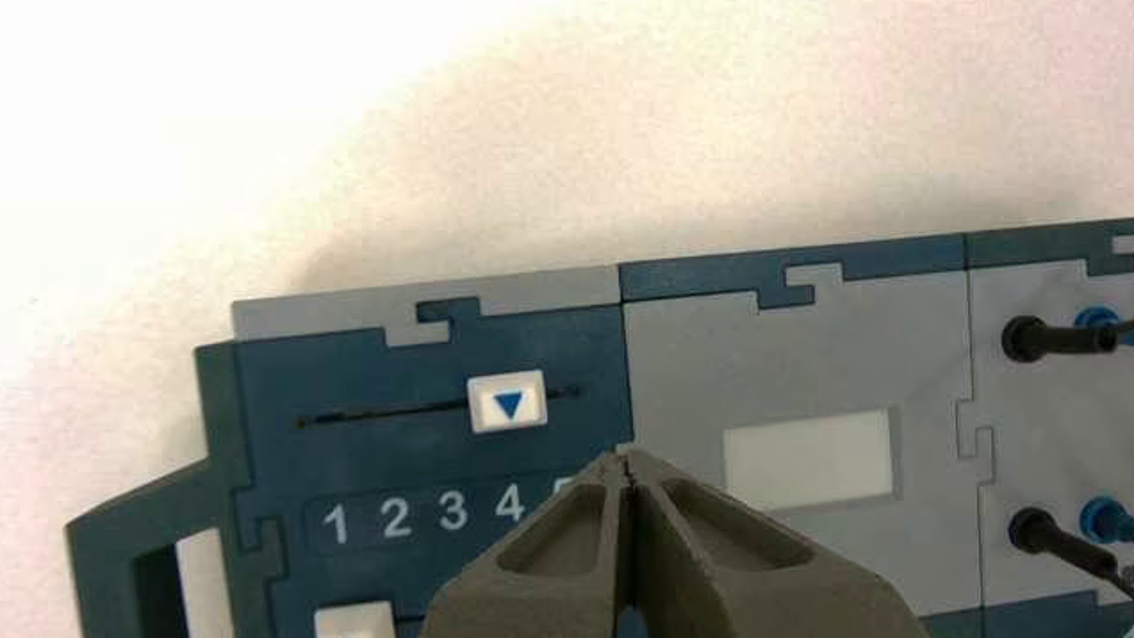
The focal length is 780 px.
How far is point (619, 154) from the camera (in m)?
0.286
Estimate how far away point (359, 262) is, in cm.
27.8
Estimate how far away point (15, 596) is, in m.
0.273
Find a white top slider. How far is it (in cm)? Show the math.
Location: (505, 400)
Edge pixels: (470, 406), (544, 397)
Apparent span = √((544 − 470)² + (406 − 397)²) = 75 px
Physical span ≈ 1.9 cm
Distance from the camera = focal length × physical span / apparent span = 780 × 1.9 / 75 = 19.8 cm
